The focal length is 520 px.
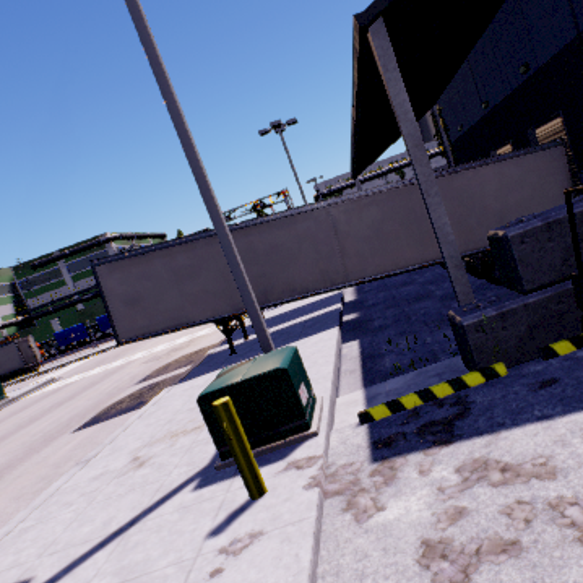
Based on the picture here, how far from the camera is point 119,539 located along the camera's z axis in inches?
251

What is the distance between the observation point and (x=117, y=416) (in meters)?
15.8

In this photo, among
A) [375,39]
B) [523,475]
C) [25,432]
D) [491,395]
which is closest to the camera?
[523,475]

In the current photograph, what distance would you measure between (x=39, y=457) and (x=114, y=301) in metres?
5.12

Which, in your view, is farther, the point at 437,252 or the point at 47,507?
the point at 437,252

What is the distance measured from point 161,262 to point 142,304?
1.51m

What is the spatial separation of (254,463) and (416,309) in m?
11.7

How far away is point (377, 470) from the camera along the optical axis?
575 centimetres

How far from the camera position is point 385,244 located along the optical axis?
1624 centimetres

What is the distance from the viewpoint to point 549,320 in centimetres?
710

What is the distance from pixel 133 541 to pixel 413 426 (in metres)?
3.54

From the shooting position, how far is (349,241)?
53.7ft

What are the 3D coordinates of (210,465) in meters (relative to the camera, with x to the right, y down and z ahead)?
(-1.12, 2.51, 7.68)

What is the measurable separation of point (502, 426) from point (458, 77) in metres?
22.5

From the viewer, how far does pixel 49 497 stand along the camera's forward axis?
30.5 feet

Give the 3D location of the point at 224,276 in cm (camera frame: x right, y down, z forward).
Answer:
(-200, -46, 1695)

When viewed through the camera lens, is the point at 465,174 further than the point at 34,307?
No

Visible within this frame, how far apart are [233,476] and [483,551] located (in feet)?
12.6

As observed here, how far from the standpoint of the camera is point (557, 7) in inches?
523

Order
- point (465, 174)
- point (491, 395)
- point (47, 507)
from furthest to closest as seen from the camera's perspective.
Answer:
point (465, 174) > point (47, 507) > point (491, 395)

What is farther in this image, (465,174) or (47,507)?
(465,174)

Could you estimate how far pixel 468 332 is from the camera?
7254 mm

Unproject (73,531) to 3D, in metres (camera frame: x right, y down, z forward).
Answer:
(-2.81, 3.18, 7.25)
